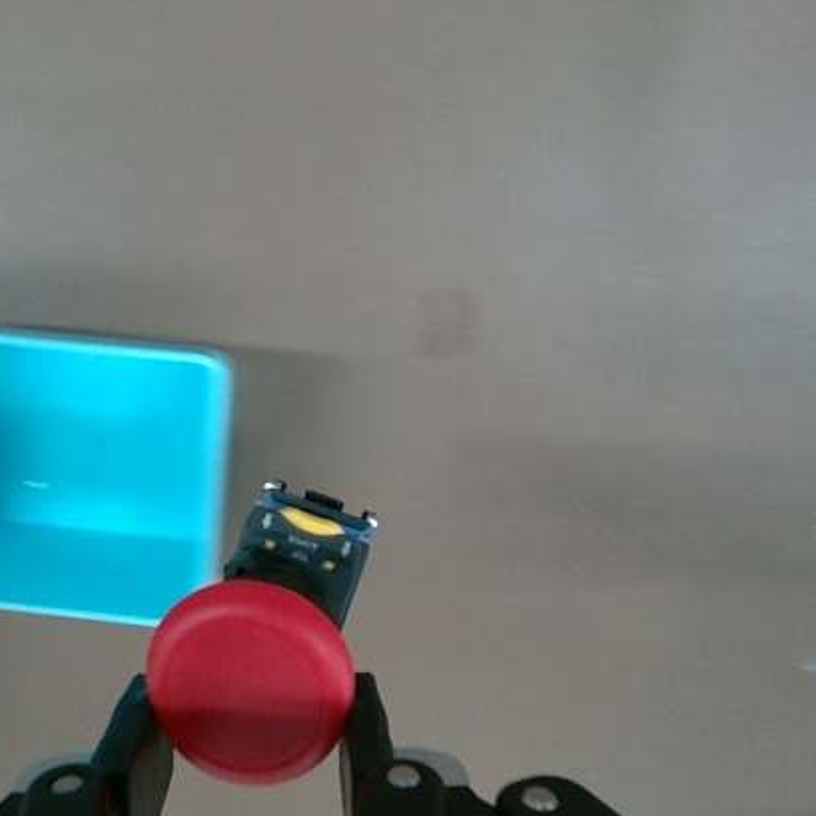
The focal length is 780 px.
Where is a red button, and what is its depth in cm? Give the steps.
Location: (250, 671)
Edges: (149, 649), (346, 715)
Span in pixels = sqrt((346 - 149)**2 + (715 - 649)**2) = 208 px
Real span ~ 3.8 cm
Distance = focal length * real span / span in pixels = 780 * 3.8 / 208 = 14.2 cm
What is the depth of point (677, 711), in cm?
37.9
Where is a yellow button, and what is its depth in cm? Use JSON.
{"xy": [312, 525], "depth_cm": 17.5}
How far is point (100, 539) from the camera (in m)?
0.36
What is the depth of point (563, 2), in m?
0.31
